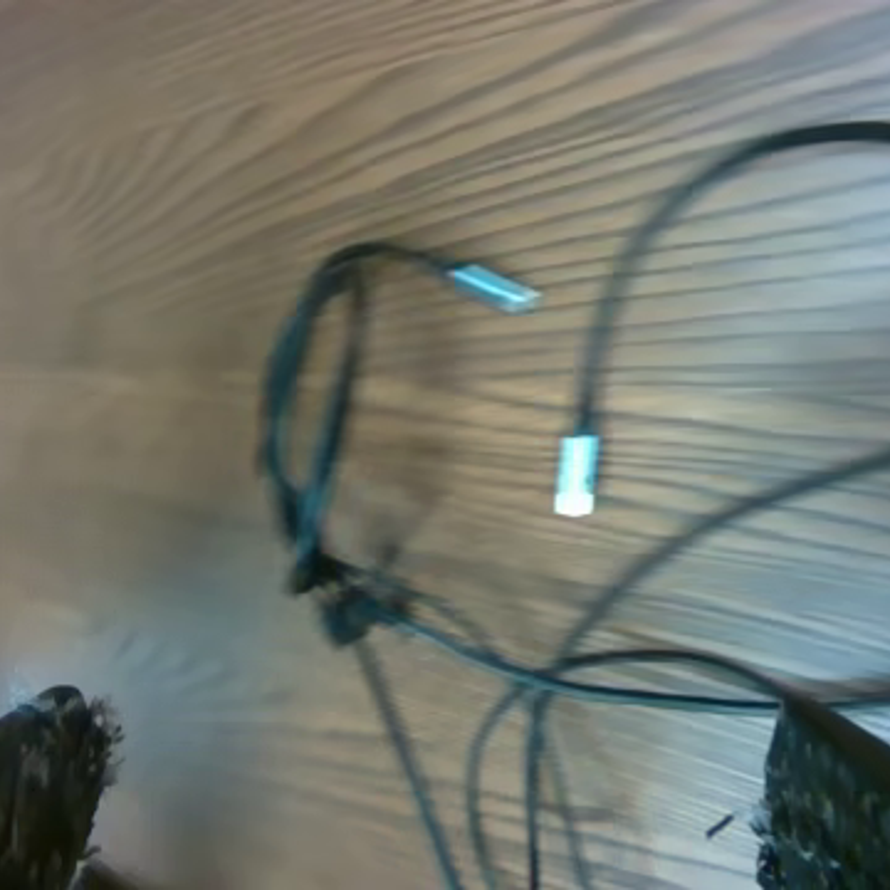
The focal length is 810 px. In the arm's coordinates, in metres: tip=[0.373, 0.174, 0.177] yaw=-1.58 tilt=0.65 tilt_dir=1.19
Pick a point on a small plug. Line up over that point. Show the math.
Small plug: pixel (579, 446)
Where the gripper would land: (802, 455)
Offset right in the image ≈ -0.073 m
Offset up in the image ≈ -0.006 m
Image right, in the arm's axes = (cos(yaw), sin(yaw)) = (cos(-1.58), sin(-1.58)) = (-0.009, -1.000)
Image up, in the arm's axes = (-sin(yaw), cos(yaw)) = (1.000, -0.009)
Move = offset right × image right + offset up × image up = -0.073 × (-0.009, -1.000) + (-0.006) × (1.000, -0.009) = (-0.005, 0.073) m
Goal = tip + move = (0.373, 0.174) + (-0.005, 0.073) = (0.368, 0.247) m
Length of the move = √((-0.005)² + 0.073²) = 0.073 m
Lined up before the move (within 0.02 m)? 0.073 ≥ 0.02, so no
